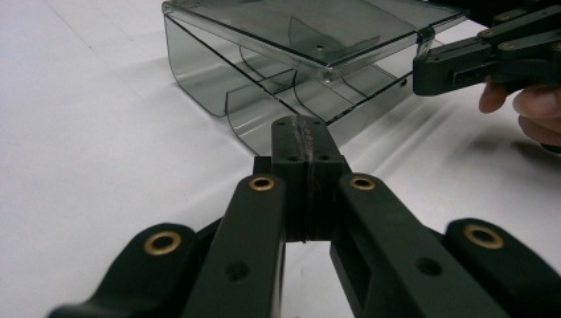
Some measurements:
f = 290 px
<question>Which is closest to the camera between the point at [315, 89] and the point at [76, 273]? Answer in a sentence.</question>
<answer>Of the two, the point at [315, 89] and the point at [76, 273], the one nearest the camera is the point at [76, 273].</answer>
<question>What's the z-distance of the point at [323, 236] from the camera (m)? Answer in a sentence.</question>
<answer>Relative to the camera, the point at [323, 236] sits at a depth of 0.088 m.</answer>
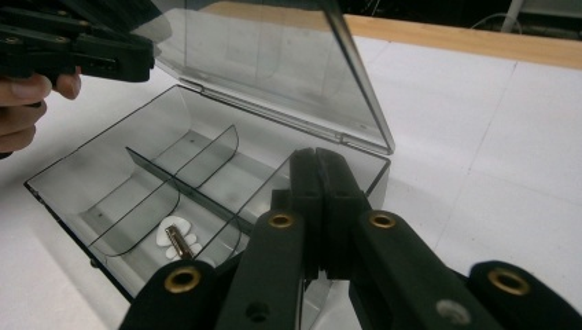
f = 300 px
<question>Which is closest to the camera between the point at [356, 263] and the point at [409, 118]? Answer in a sentence.</question>
<answer>Of the two, the point at [356, 263] and the point at [409, 118], the one nearest the camera is the point at [356, 263].</answer>
<question>What's the z-distance of the point at [577, 132] from the camera (m)? Answer in a sentence.</question>
<answer>Relative to the camera, the point at [577, 132] sits at a depth of 0.203 m.</answer>
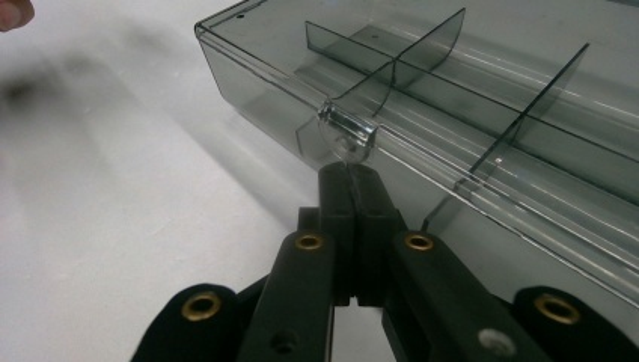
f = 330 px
<question>Which is closest to the camera between the point at [480, 240] and the point at [178, 214]? Answer in a sentence.</question>
<answer>Of the two, the point at [480, 240] and the point at [178, 214], the one nearest the camera is the point at [480, 240].</answer>
<question>What's the z-distance of the point at [201, 263] from the camera (m)? Answer in a sentence.</question>
<answer>Relative to the camera, the point at [201, 263] sits at a depth of 0.124 m.</answer>
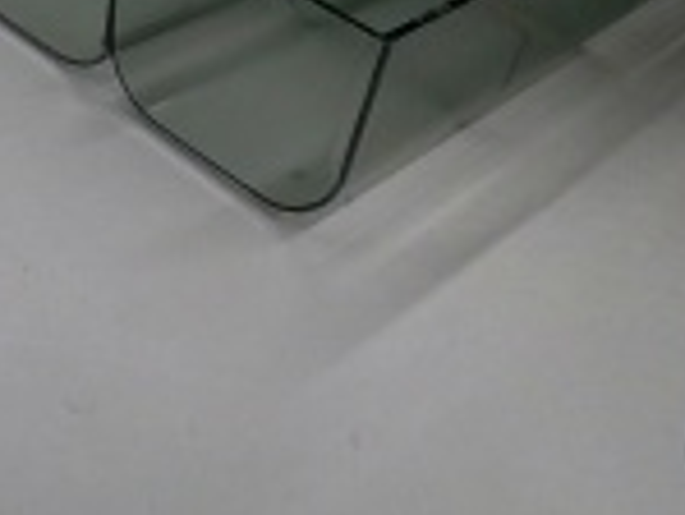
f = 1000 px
<question>What's the z-distance of the point at [186, 126] from the camera (m)? Answer in a sentence.</question>
<answer>Relative to the camera, the point at [186, 126] sits at a depth of 0.207 m.</answer>
